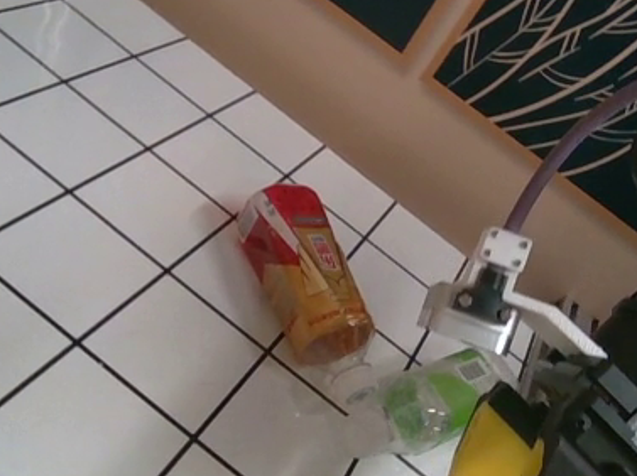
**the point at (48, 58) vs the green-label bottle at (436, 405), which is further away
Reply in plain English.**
The point at (48, 58) is further away.

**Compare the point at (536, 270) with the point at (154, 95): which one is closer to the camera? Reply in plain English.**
Should be the point at (154, 95).

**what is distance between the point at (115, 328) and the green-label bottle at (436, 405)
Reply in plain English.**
Roughly 23 centimetres in a straight line.

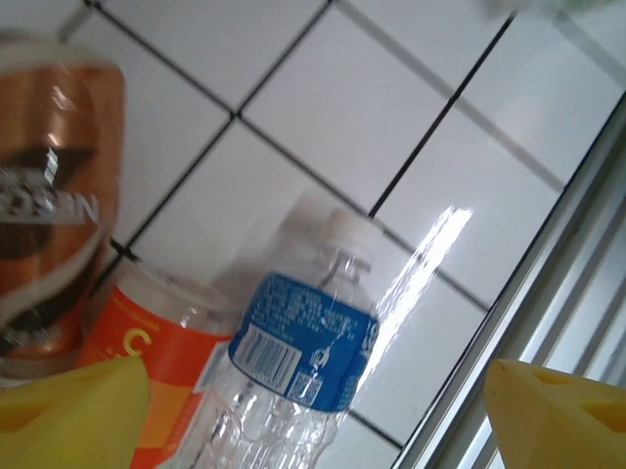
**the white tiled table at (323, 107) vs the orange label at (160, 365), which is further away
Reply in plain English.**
The white tiled table is further away.

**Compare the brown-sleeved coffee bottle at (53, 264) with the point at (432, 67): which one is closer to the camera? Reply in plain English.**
Should be the brown-sleeved coffee bottle at (53, 264).

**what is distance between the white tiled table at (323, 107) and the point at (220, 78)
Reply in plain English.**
Roughly 6 centimetres in a straight line.

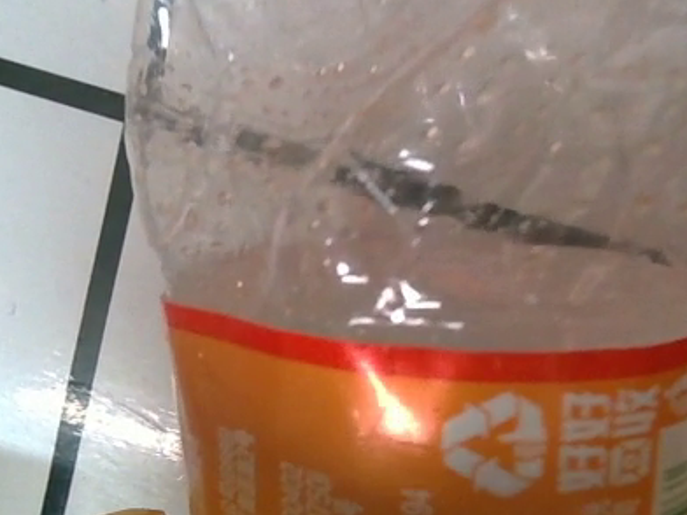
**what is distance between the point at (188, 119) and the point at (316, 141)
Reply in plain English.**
Roughly 2 centimetres in a straight line.

